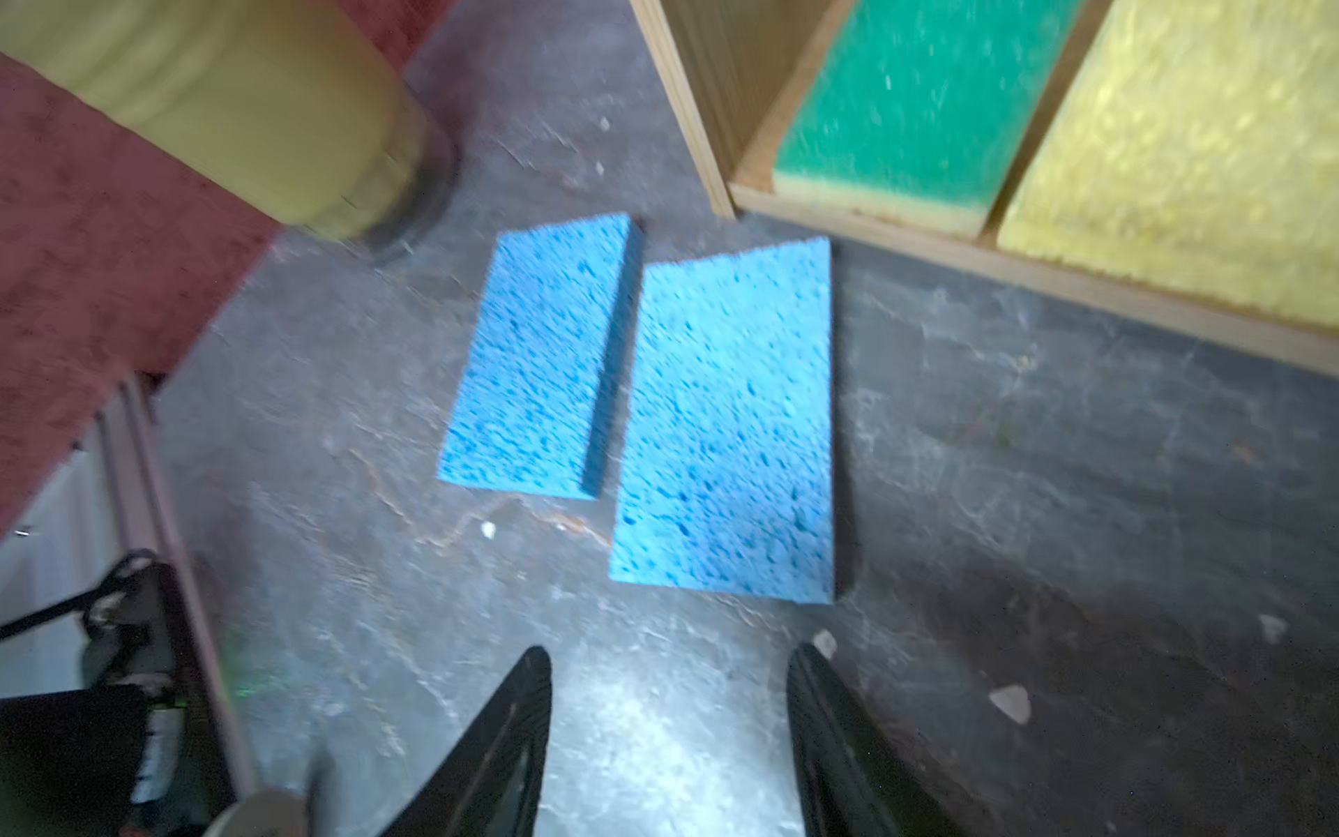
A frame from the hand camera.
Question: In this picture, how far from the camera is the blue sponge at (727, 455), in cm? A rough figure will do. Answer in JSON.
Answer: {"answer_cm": 17}

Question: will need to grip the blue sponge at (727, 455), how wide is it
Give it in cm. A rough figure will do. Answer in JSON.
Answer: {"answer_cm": 7}

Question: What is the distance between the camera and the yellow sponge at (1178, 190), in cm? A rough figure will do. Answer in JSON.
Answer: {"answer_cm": 12}

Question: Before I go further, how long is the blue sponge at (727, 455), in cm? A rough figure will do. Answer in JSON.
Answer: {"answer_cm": 12}

